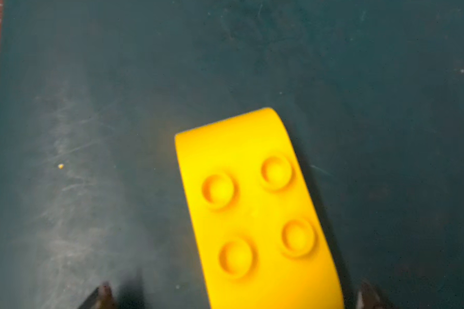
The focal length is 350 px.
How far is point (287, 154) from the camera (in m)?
0.100
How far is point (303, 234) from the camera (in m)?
0.092
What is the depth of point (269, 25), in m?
0.141
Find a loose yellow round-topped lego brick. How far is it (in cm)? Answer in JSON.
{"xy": [254, 234], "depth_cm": 9.1}
